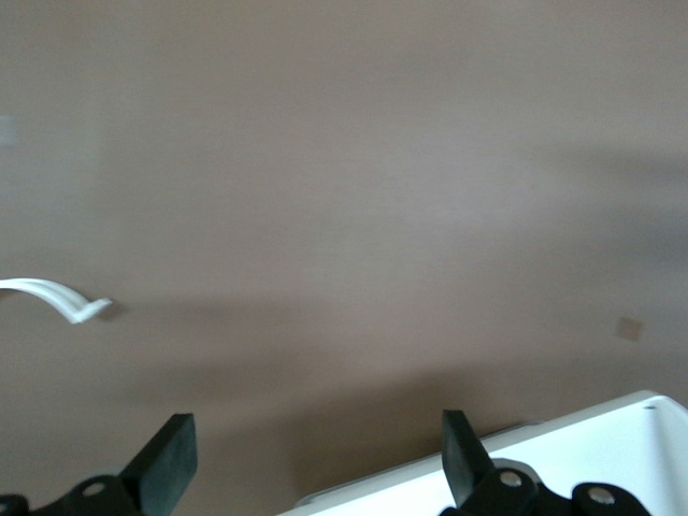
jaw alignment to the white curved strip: 262 mm left / 3 mm up
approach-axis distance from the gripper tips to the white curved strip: 239 mm
